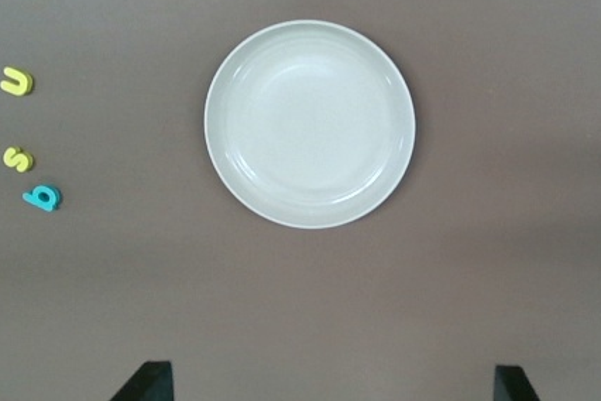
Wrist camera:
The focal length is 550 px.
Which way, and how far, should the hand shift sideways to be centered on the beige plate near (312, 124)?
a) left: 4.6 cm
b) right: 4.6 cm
a
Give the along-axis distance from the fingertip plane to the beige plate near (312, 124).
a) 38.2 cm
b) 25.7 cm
a
